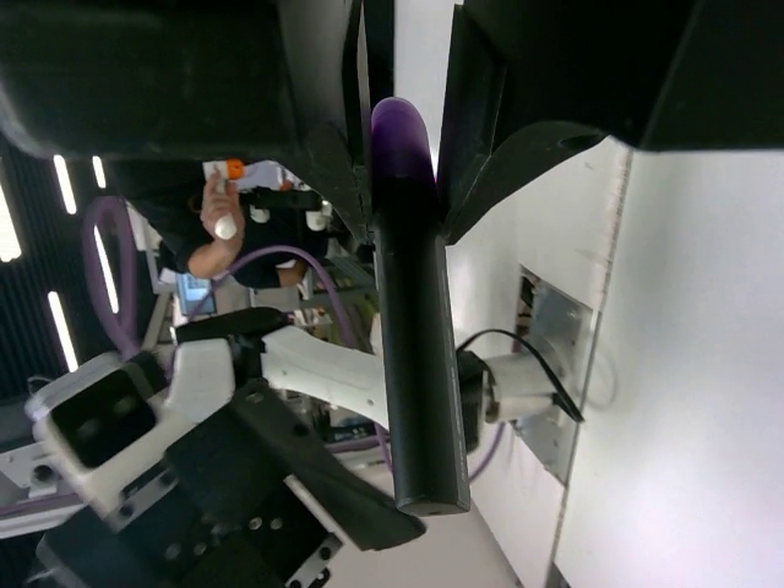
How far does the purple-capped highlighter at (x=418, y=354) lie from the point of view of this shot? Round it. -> 10 centimeters
